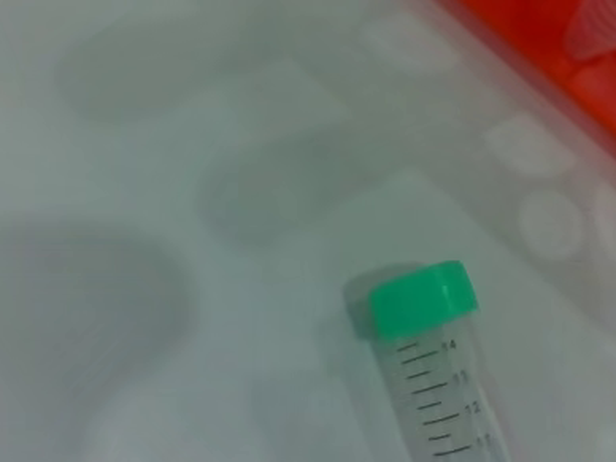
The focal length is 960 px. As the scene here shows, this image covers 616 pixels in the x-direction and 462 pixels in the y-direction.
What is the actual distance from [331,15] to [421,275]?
6.4 cm

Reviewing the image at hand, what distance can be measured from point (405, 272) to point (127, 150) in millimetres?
62

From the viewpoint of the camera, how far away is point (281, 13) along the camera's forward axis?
0.210 meters

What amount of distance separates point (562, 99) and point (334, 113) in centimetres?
5.6

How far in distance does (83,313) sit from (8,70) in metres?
0.051

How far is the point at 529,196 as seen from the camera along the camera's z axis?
21.5 cm

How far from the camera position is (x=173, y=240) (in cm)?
19.2

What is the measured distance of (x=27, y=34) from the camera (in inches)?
7.66

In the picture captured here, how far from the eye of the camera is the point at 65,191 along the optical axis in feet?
0.620

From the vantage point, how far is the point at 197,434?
18.4cm

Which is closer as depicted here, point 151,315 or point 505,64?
point 151,315

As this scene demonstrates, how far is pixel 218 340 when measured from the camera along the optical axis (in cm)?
18.9

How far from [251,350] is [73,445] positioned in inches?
1.45

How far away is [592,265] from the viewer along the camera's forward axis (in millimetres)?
215

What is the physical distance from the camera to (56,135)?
191 millimetres

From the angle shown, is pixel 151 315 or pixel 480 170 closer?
pixel 151 315

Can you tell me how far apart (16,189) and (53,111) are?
1.7cm

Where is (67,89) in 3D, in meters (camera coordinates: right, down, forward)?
(-0.048, -0.028, 0.194)

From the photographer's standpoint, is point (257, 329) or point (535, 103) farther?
point (535, 103)

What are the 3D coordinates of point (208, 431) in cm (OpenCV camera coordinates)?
(-1.9, 3.8, 18.5)

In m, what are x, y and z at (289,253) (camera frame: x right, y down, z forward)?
(-0.004, 0.005, 0.198)
